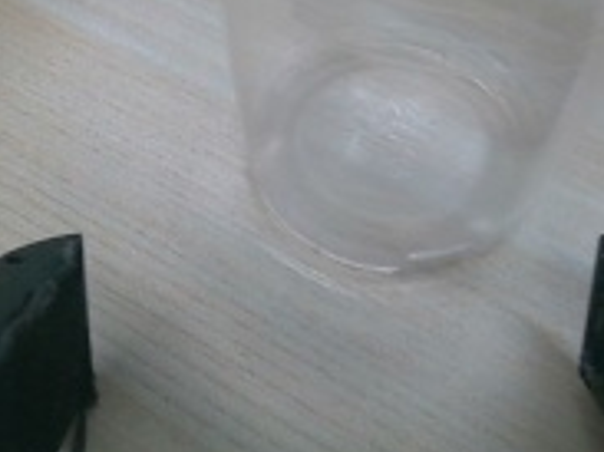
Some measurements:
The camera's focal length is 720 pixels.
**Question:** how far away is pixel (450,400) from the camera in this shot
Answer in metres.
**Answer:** 0.102m

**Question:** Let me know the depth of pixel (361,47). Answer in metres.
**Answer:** 0.135m

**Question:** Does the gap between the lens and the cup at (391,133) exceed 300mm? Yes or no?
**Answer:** no

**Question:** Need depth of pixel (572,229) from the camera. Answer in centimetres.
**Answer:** 11.7cm

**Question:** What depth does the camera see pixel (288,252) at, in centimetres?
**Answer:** 11.3cm

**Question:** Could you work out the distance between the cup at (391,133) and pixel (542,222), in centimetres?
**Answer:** 2.9cm

